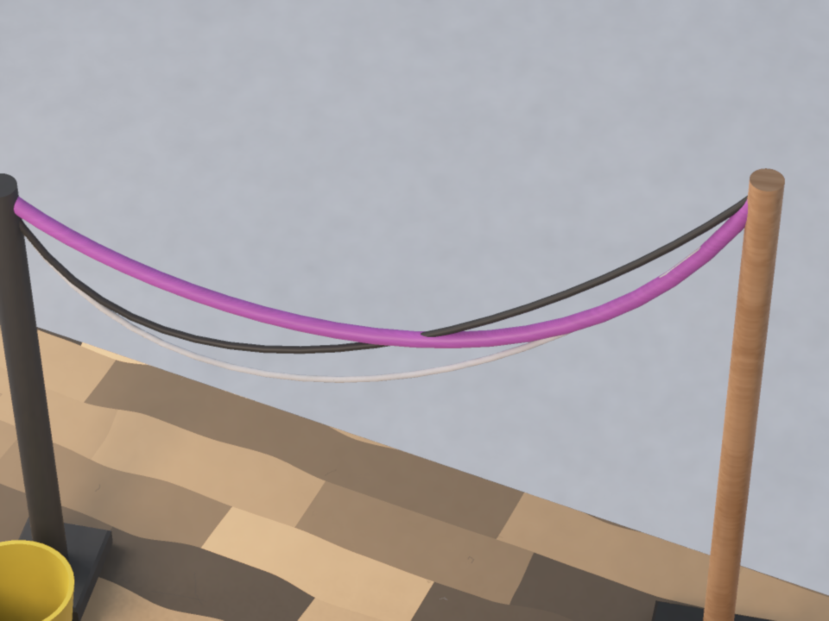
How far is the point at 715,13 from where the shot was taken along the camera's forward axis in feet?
11.25

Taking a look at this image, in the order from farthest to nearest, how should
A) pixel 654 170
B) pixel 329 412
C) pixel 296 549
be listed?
pixel 654 170 > pixel 329 412 > pixel 296 549

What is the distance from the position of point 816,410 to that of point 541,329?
57.62 inches

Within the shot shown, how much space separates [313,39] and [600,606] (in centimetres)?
175.4

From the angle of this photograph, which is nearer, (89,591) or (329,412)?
(89,591)

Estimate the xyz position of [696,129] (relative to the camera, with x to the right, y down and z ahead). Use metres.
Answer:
(0.336, -0.215, 3.263)

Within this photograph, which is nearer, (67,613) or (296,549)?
(67,613)

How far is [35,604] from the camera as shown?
1.69 m

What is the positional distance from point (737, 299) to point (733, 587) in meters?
0.23

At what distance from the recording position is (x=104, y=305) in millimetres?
1573

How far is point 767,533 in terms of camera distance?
2.79m

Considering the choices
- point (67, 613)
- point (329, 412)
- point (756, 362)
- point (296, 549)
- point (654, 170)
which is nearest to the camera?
point (756, 362)

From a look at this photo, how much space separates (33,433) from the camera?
1.65m

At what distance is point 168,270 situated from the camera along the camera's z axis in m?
3.09

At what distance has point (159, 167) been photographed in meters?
3.22

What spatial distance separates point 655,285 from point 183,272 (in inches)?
65.60

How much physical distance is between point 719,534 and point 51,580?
16.15 inches

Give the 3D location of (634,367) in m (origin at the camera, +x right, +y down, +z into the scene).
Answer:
(0.238, 0.062, 2.970)

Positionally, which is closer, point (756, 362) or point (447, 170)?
point (756, 362)

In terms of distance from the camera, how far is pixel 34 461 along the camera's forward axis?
5.474 ft

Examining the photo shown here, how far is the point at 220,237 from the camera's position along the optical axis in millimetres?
3127

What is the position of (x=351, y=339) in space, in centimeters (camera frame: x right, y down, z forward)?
(-3.5, 1.6, 154.3)

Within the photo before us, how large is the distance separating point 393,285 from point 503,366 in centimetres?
17.7
